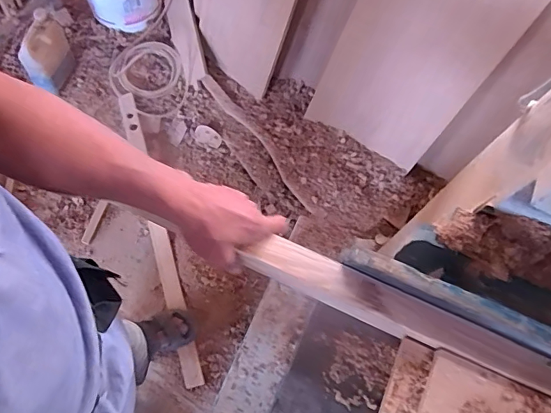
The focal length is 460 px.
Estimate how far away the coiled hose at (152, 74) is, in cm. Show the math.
Edges: (109, 79), (185, 79)
True size ~ 26.5 cm
Size in the image = 185 - 109 = 76 px
Distance from the camera = focal length * true size / size in the image = 460 * 26.5 / 76 = 160.4 cm
